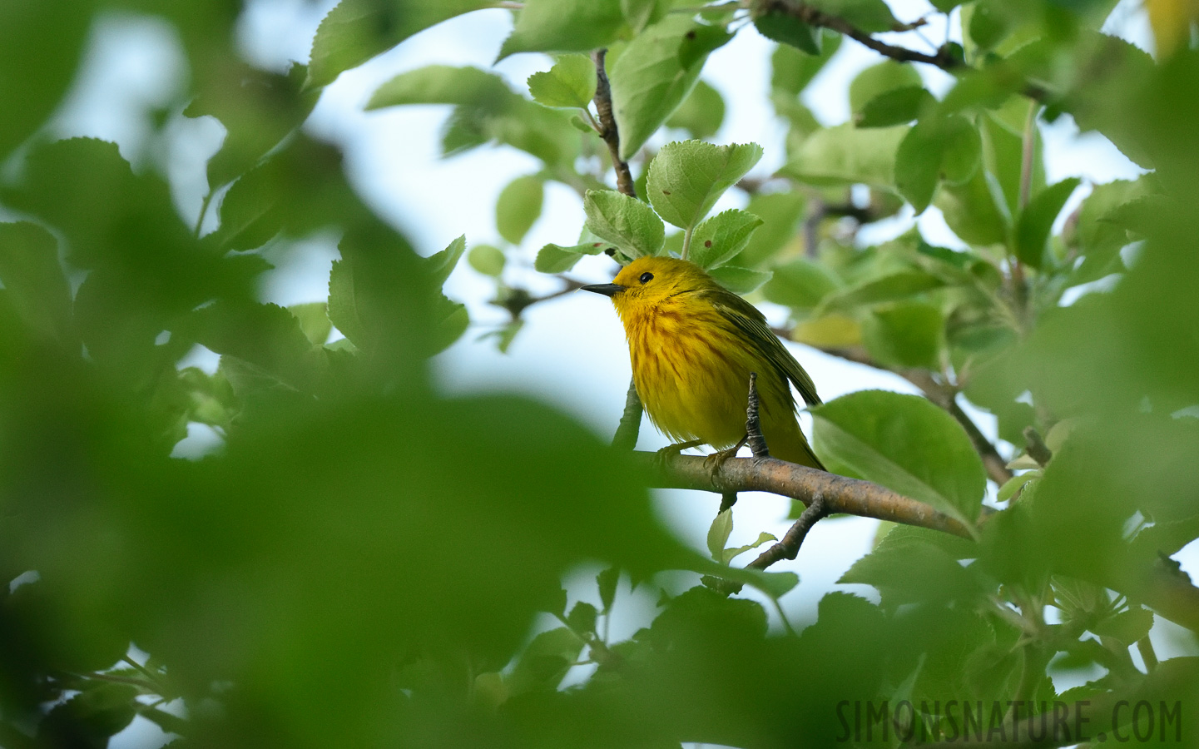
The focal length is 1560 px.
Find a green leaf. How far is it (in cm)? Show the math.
Pixel: (902, 448)
Edge pixels: (815, 408), (984, 488)
Apparent span = √((984 − 815)² + (488 − 408)²) = 187 px
Physical span ≈ 6.5 cm
Depth = focal length × physical span ÷ apparent span = 1560 × 6.5 ÷ 187 = 54.2 cm
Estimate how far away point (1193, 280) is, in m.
0.39
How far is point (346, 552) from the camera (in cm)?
37.9
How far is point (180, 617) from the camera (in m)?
0.39
